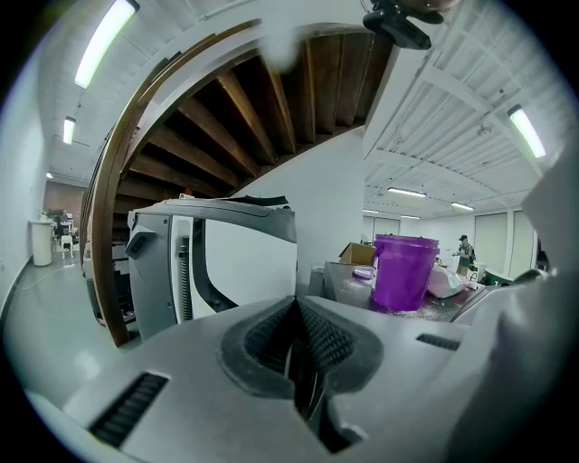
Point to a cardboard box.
<357, 254>
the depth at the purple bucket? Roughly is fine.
23 centimetres
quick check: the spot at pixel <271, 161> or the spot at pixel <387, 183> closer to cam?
the spot at pixel <271, 161>
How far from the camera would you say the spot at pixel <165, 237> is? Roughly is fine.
31 centimetres
